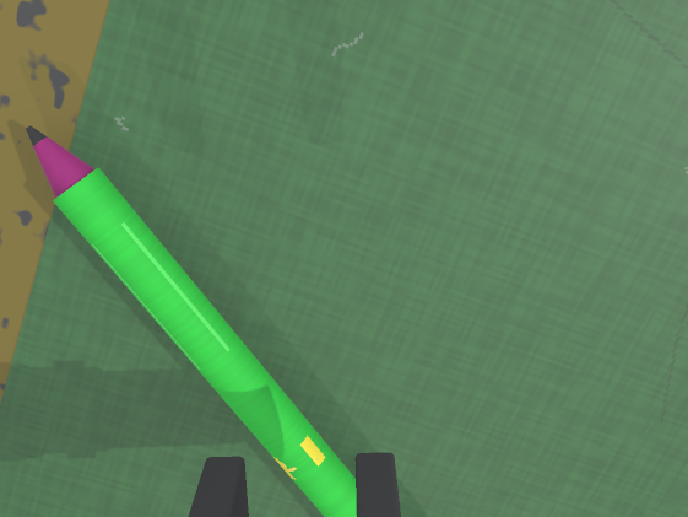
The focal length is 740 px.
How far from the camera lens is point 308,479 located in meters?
0.166

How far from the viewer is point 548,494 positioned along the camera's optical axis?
0.598ft

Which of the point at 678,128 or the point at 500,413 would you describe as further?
the point at 500,413

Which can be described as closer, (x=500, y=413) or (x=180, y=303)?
(x=180, y=303)

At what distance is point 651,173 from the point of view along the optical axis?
15.6 cm

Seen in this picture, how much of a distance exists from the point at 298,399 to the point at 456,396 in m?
0.037

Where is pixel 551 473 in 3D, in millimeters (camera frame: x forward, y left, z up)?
(180, -51, -52)

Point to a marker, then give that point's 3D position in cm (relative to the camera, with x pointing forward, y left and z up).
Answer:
[198,330], at (15.4, 3.0, -1.5)

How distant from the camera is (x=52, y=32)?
145mm

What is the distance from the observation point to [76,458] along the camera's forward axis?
176 millimetres

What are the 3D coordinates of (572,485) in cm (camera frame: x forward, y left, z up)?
(18.2, -5.6, -5.6)

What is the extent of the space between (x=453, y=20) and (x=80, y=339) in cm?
10.5

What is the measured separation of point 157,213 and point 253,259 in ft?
0.073

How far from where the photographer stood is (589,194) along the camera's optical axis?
157mm

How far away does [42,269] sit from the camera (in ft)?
0.527

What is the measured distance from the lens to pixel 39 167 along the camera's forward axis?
153 mm

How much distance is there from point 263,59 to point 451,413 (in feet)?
0.298
